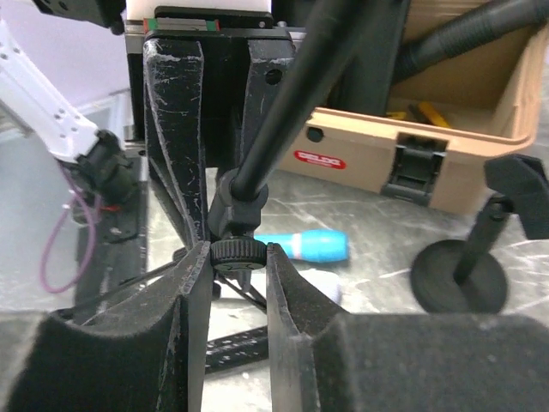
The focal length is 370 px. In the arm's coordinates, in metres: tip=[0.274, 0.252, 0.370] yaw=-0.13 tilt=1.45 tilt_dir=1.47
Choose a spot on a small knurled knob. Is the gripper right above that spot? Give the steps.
Small knurled knob: at (237, 251)
Spot straight below the gripper: (239, 251)
Gap right in the image ≈ 0.003 m
Gap up in the image ≈ -0.007 m
Image right, in the arm's axes = (cos(yaw), sin(yaw)) = (cos(-0.13), sin(-0.13)) = (0.992, -0.130)
Image up, in the arm's axes = (-sin(yaw), cos(yaw)) = (0.130, 0.992)
Move = gap right × image right + gap up × image up = 0.003 × (0.992, -0.130) + (-0.007) × (0.130, 0.992) = (0.002, -0.007) m
Goal = tip + move = (0.274, 0.252) + (0.002, -0.007) = (0.276, 0.245) m
Length of the move = √(0.002² + (-0.007)²) = 0.007 m
Lined up (within 0.02 m)? 0.007 < 0.02, so yes
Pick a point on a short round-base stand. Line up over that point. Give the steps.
Short round-base stand: at (459, 275)
Spot straight below the gripper: (239, 251)
Gap right in the image ≈ 0.181 m
Gap up in the image ≈ 0.103 m (measured in the arm's xy plane; from this camera angle, the point appears below the landing spot)
Image right, in the arm's axes = (cos(yaw), sin(yaw)) = (cos(-0.13), sin(-0.13)) = (0.992, -0.130)
Image up, in the arm's axes = (-sin(yaw), cos(yaw)) = (0.130, 0.992)
Move = gap right × image right + gap up × image up = 0.181 × (0.992, -0.130) + 0.103 × (0.130, 0.992) = (0.193, 0.079) m
Goal = tip + move = (0.274, 0.252) + (0.193, 0.079) = (0.467, 0.331) m
Length of the move = √(0.193² + 0.079²) = 0.209 m
Already lined up (within 0.02 m)? 0.209 ≥ 0.02, so no
